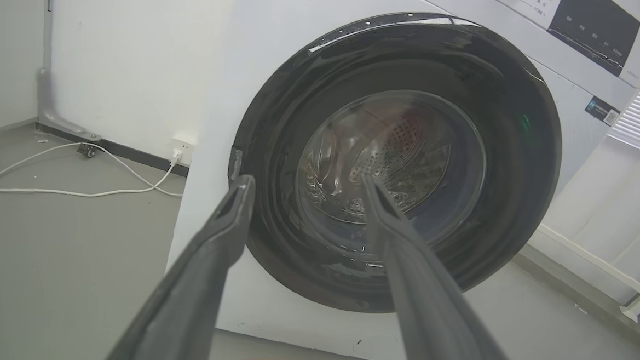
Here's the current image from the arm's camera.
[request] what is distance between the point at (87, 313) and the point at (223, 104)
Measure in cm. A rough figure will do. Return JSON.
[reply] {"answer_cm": 54}
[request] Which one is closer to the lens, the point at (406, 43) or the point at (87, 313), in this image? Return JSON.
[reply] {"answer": "point at (406, 43)"}
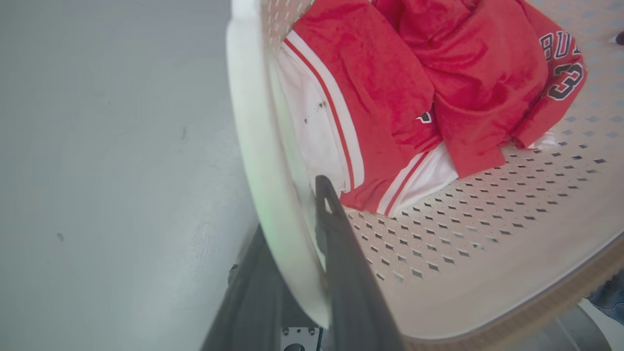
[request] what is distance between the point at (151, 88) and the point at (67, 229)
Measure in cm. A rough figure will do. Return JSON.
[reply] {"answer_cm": 26}
